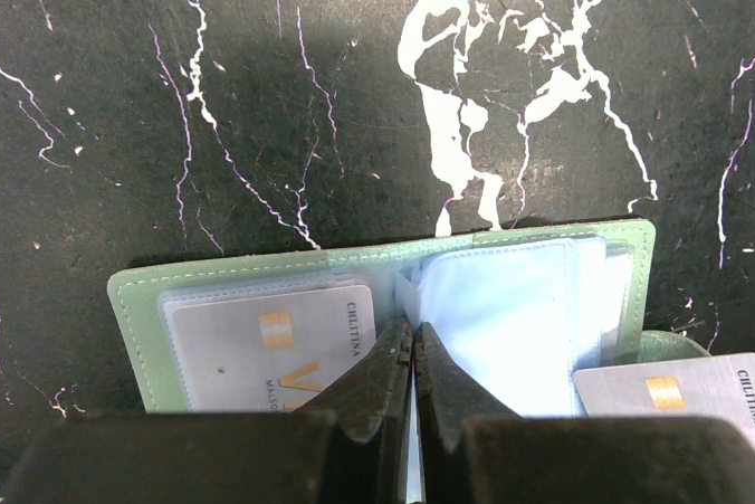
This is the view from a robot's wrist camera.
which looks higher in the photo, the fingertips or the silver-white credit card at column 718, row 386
In the photo, the fingertips appear higher than the silver-white credit card at column 718, row 386.
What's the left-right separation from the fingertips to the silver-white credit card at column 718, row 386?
3.6 inches right, roughly.
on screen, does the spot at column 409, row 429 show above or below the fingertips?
In the photo, the spot at column 409, row 429 is below the fingertips.
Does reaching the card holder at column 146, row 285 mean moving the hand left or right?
Going by the photo, left.
